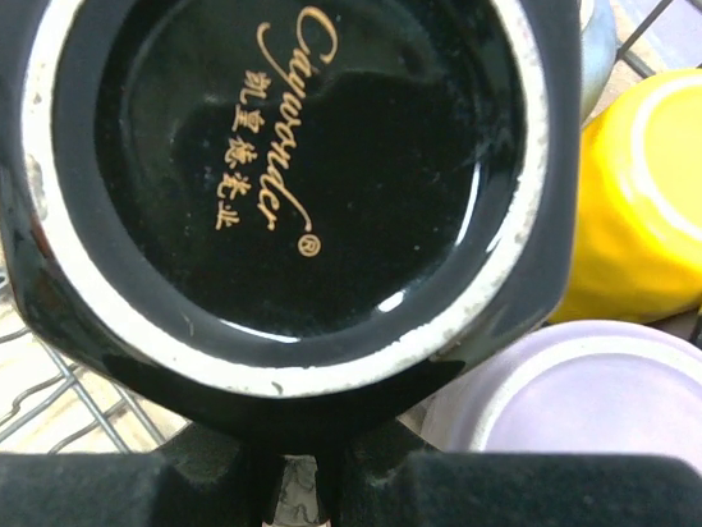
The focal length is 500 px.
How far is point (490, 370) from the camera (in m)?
0.158
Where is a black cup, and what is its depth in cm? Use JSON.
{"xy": [285, 209], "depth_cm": 7.3}
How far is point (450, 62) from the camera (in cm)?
7.0
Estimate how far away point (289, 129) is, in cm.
7.2
